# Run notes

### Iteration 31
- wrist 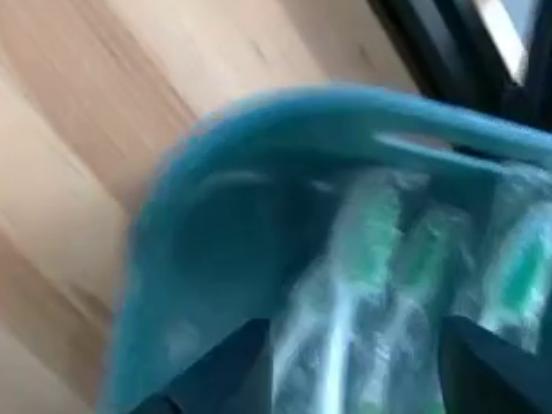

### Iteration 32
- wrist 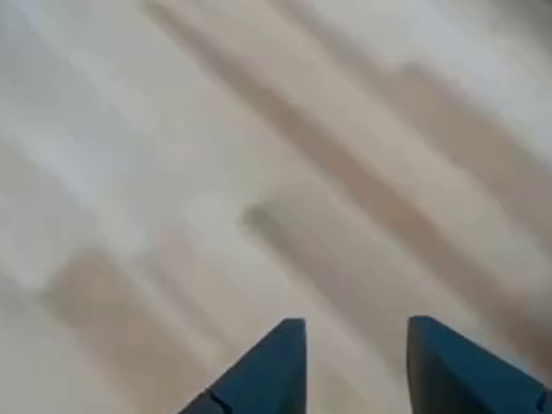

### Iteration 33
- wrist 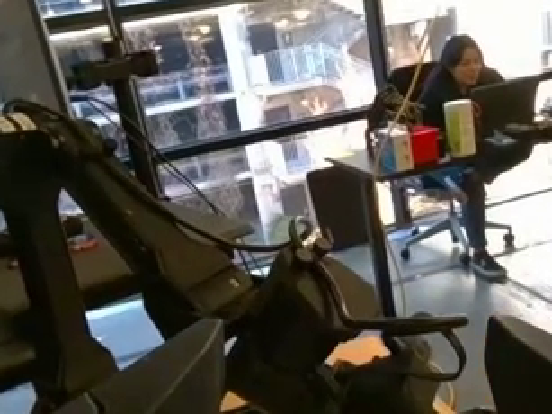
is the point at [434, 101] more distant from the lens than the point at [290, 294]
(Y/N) Y
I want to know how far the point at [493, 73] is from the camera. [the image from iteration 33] In camera coordinates, the point at [493, 73] has a depth of 2843 millimetres.
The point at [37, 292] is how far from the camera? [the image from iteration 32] Looking through the camera, the point at [37, 292] is about 273 millimetres away.
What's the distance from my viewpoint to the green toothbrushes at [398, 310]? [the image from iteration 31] From where the picture was taken, the green toothbrushes at [398, 310] are about 160 millimetres away.
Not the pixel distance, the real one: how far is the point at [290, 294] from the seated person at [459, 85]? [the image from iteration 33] The point at [290, 294] and the seated person at [459, 85] sit about 2543 millimetres from each other.
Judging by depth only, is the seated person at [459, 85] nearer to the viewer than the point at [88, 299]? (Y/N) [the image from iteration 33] N
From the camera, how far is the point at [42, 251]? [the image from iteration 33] The camera sees the point at [42, 251] at a depth of 565 millimetres.
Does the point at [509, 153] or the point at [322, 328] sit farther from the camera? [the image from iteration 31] Of the pair the point at [509, 153] and the point at [322, 328], the one farther out is the point at [322, 328].
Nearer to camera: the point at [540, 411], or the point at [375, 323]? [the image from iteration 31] Comparing the point at [540, 411] with the point at [375, 323], the nearer to the camera is the point at [540, 411].
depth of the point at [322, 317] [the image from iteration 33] The range from the camera to the point at [322, 317] is 370 millimetres.
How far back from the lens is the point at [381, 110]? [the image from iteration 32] Judging by eye, the point at [381, 110] is 275 millimetres from the camera.
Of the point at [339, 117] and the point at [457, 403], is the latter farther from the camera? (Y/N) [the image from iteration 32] N
